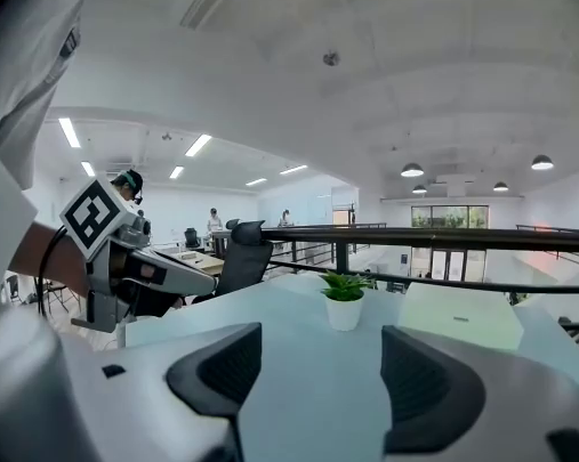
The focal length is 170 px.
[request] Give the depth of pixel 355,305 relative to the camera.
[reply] 38.3 cm
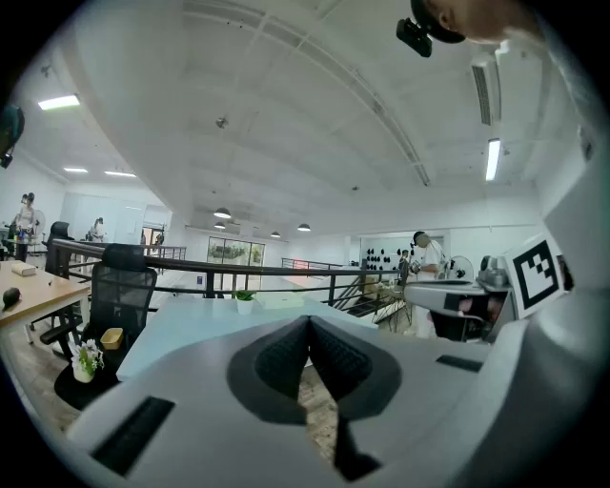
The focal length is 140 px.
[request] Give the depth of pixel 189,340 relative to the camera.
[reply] 41.6 cm
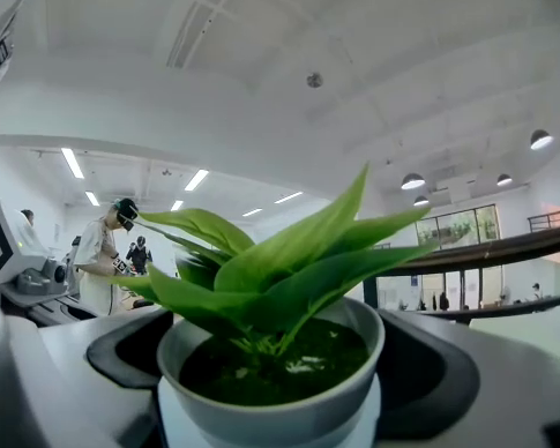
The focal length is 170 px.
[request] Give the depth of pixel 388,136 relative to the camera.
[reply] 357.1 cm
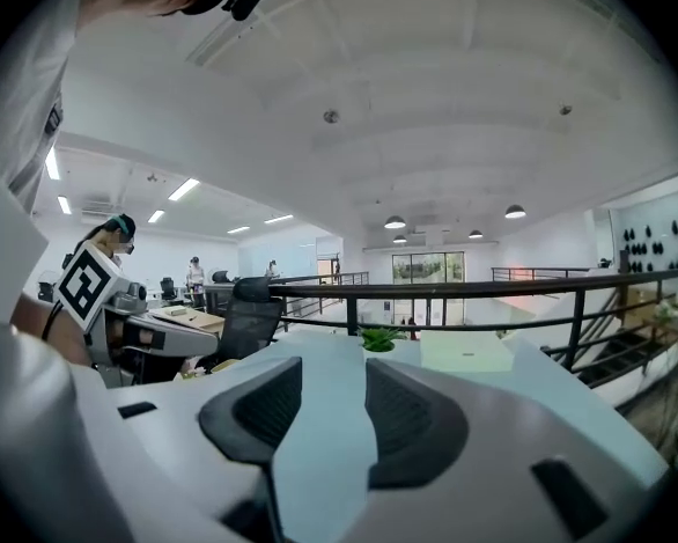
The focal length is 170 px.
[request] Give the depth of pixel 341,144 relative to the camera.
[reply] 309.2 cm
